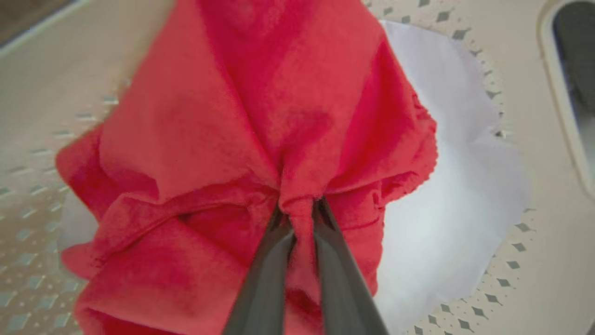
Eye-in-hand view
The depth of the surface at [68, 237] is 4.5 inches.
The surface at [441, 273] has a depth from the camera of 6.6 inches.
Measured point to point, the surface at [454, 134] and the surface at [498, 197] are 2.2 inches apart.
